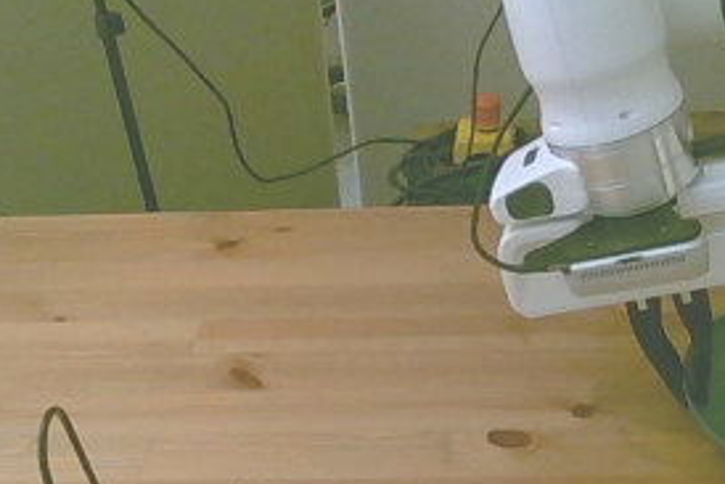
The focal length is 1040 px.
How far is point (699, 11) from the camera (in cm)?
61.2
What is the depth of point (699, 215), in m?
0.635
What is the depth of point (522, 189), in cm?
63.4
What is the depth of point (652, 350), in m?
0.702
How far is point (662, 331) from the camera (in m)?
0.692
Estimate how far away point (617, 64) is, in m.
0.569
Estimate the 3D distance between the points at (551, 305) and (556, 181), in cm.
10.4
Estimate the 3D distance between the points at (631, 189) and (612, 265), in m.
0.074
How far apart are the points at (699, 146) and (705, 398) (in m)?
0.186
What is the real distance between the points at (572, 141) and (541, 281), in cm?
11.6
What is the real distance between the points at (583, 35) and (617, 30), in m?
0.019
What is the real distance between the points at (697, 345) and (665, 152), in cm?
15.4
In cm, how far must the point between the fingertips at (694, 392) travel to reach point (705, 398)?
1.4
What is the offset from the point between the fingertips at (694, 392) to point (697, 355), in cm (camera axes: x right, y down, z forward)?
-0.5, -2.8, -3.1
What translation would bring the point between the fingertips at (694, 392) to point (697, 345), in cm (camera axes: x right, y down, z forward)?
-0.6, -3.6, -3.5
